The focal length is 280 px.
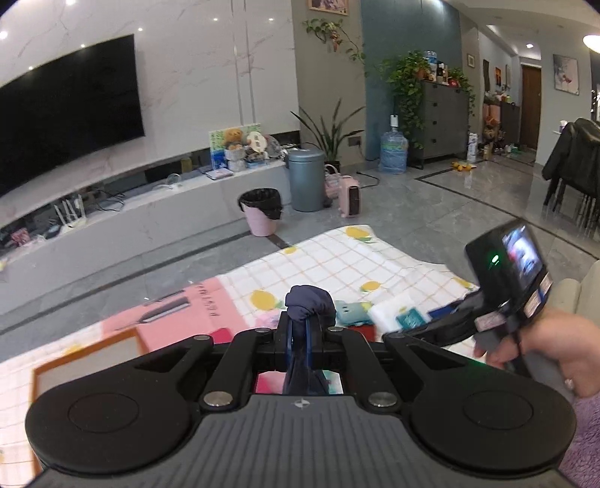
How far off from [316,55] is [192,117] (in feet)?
3.698

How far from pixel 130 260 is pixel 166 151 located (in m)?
0.736

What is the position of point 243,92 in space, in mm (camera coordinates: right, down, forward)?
(-405, -1115, 1712)

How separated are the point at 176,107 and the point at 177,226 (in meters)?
0.782

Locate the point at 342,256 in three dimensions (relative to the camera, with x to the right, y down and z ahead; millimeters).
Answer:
(95, 11, 649)

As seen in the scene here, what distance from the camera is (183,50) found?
1.344 meters

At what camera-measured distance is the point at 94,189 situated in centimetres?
140.6

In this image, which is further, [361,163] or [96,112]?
[361,163]

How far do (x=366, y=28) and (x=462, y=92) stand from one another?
1498 millimetres

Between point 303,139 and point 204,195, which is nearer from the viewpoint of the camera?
point 204,195

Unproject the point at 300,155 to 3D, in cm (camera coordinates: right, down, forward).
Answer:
(-0.5, -61.7, 172.3)

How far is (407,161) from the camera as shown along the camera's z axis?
2732mm

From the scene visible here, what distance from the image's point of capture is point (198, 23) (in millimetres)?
1293

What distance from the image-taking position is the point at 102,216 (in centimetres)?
135.7

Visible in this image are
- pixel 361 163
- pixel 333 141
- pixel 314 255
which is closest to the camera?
pixel 314 255

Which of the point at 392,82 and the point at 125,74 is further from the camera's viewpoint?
the point at 392,82

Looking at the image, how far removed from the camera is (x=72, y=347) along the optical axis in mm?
412

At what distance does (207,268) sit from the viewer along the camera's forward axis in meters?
1.385

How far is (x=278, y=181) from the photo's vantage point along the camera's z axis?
1869mm

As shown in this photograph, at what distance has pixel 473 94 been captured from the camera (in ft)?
8.844

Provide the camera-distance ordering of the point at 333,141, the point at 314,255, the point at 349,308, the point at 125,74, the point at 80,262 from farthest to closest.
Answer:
the point at 333,141 → the point at 80,262 → the point at 125,74 → the point at 314,255 → the point at 349,308

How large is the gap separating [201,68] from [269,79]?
0.520m

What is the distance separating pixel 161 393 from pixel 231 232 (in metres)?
1.690
